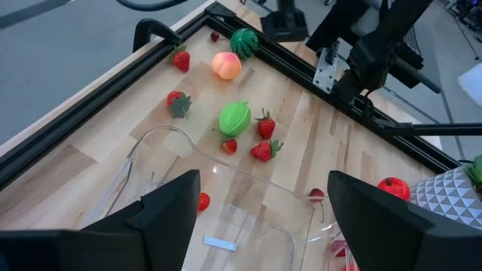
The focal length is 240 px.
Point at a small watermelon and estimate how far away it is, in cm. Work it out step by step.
Pixel: (245, 44)
Opposite edges: (233, 33), (254, 51)
Size in pixels = √((254 - 233)² + (51 - 33)²) = 28 px
Physical size ≈ 5.7 cm
Distance = focal length · physical size / size in pixels = 240 · 5.7 / 28 = 48.9 cm
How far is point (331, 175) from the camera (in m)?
0.105
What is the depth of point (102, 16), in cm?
160.9
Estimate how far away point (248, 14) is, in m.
0.658
